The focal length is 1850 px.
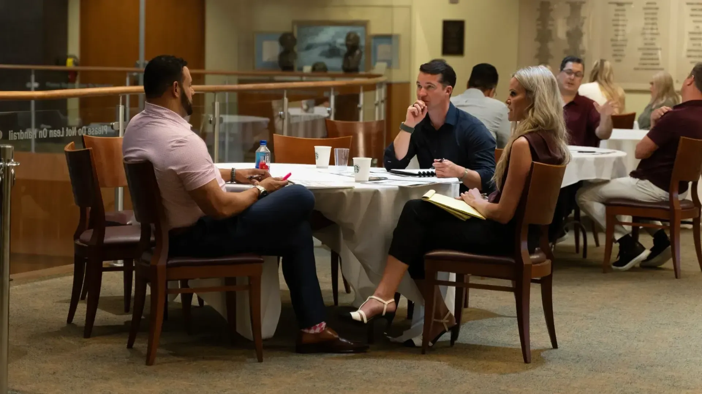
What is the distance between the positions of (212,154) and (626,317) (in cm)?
449

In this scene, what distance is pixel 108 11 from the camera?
22.5 metres

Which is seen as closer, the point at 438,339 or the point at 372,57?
the point at 438,339

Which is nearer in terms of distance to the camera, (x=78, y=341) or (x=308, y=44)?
(x=78, y=341)

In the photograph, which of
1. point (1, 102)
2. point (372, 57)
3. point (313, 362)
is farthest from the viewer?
point (372, 57)

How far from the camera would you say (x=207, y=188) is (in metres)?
6.97

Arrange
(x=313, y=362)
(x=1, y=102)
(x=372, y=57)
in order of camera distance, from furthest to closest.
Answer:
1. (x=372, y=57)
2. (x=1, y=102)
3. (x=313, y=362)

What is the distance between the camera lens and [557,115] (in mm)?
7602

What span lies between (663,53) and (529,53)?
2.09 m

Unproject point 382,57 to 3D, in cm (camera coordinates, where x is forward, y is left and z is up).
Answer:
(2284, -40, 173)

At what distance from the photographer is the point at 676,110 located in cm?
1150

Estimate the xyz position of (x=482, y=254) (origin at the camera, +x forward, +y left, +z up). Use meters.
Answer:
(7.48, -0.53, -0.23)

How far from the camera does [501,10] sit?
69.7 feet

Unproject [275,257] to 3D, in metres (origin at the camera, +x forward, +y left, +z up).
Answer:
(7.93, 0.32, -0.26)

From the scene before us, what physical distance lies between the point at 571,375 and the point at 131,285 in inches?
113

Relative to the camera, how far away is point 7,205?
19.0ft

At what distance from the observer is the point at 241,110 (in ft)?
44.8

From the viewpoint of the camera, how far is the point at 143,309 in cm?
792

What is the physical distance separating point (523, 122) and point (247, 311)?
141 centimetres

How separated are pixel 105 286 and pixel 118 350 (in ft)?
9.28

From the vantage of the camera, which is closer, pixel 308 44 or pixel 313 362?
pixel 313 362

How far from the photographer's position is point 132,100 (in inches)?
480

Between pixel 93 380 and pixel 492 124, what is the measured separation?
216 inches
